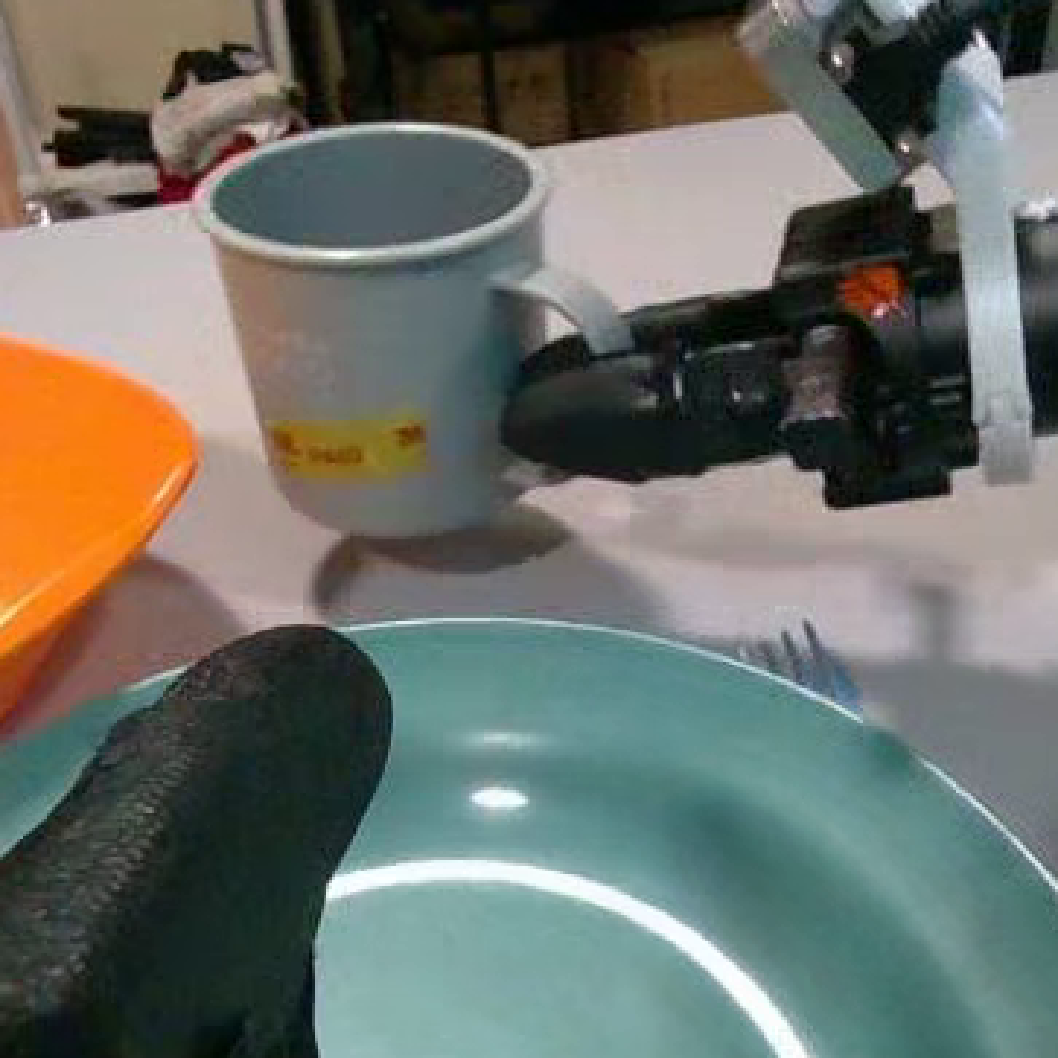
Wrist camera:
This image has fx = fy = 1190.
Operator: open gripper how much for the mug? No need to be exact.
Robot: 7 cm.
Operator: Estimate the distance between the camera and the plate. No need to be exact.
Robot: 20 cm.
Operator: Measure the mug for me, longest side. No need to be exact.
Robot: 11 cm.
